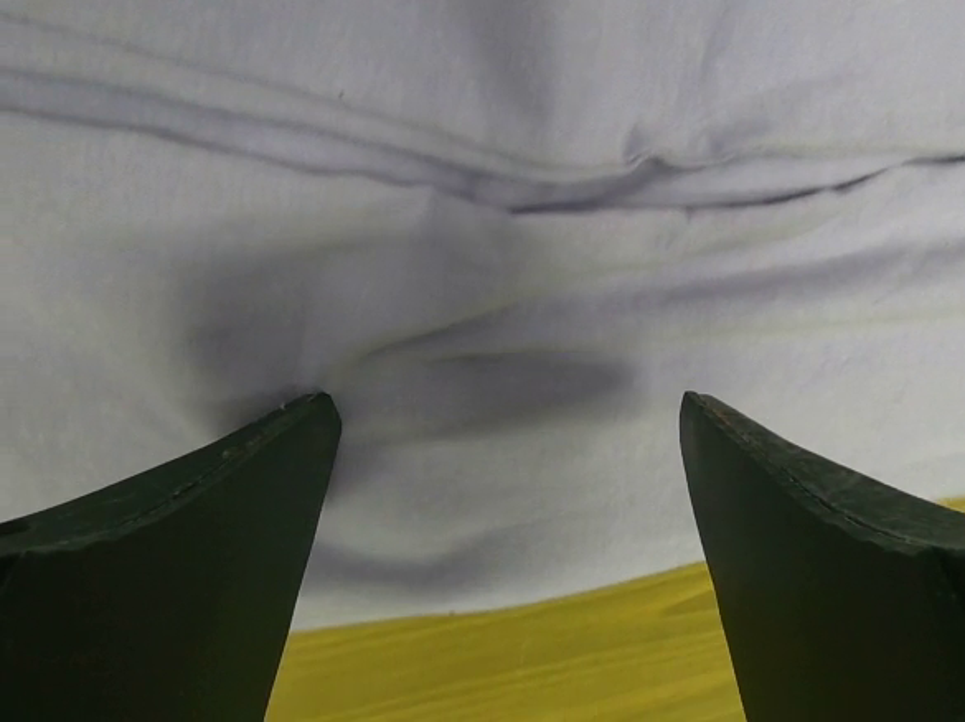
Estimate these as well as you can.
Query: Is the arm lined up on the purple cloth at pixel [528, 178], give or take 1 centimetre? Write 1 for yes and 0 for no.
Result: 0
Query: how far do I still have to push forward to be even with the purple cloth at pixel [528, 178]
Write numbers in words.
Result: Four centimetres.
